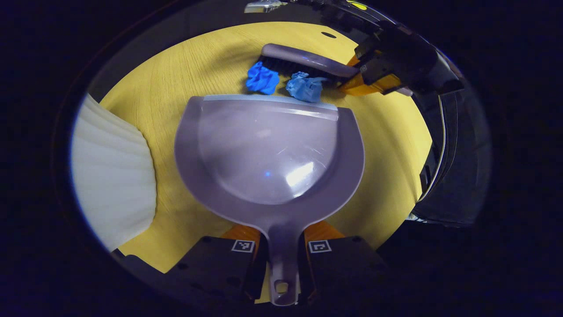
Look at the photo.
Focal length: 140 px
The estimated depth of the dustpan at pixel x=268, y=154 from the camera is 16.6 cm.
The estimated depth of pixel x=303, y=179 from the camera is 16.5 cm.
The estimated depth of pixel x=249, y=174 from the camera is 15.9 cm.
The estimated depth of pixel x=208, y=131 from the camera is 15.6 cm.
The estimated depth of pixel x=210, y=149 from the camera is 15.4 cm.
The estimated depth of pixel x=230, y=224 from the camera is 17.1 cm.
